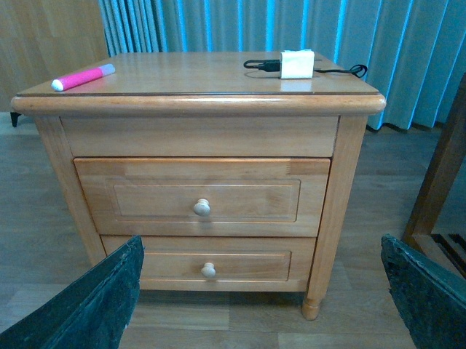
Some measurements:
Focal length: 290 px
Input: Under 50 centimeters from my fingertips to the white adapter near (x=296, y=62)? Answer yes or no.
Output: Yes
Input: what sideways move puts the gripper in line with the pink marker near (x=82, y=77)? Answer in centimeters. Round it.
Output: 23 centimeters to the left
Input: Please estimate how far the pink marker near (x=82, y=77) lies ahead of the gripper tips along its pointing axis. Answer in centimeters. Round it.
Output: 36 centimeters
